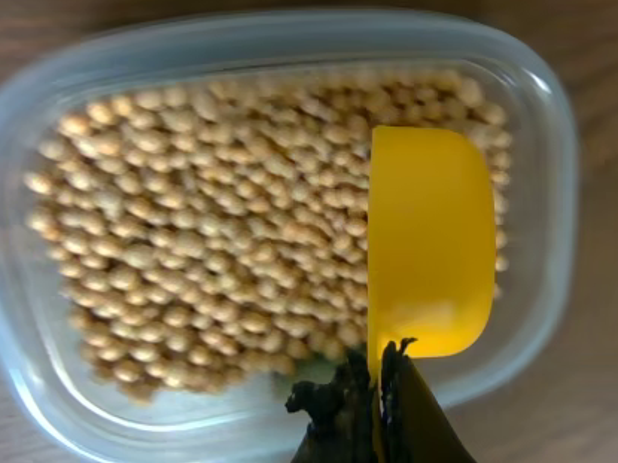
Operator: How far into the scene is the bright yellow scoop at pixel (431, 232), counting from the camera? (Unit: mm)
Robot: 112mm
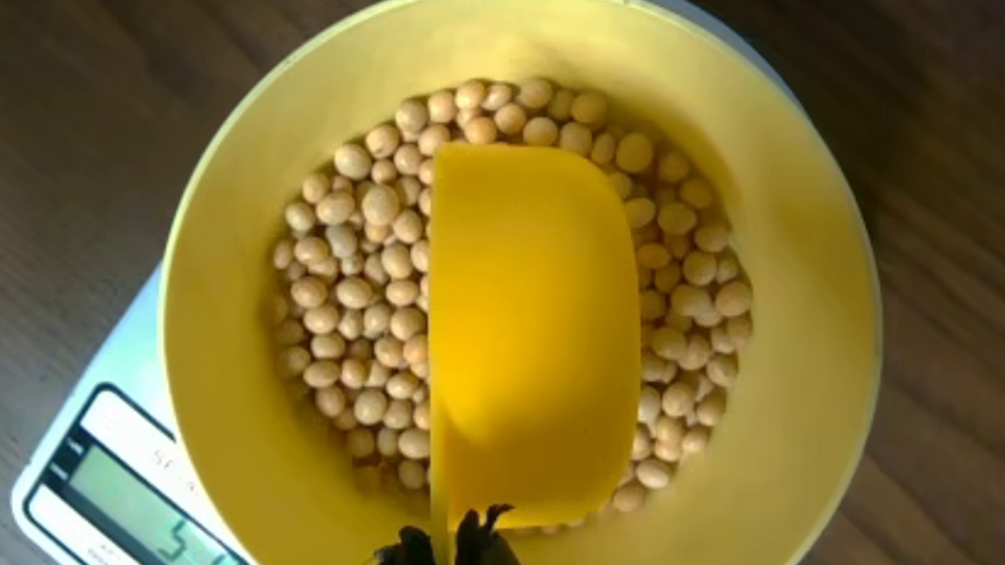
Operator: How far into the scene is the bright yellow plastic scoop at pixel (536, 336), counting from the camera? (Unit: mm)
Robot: 115mm
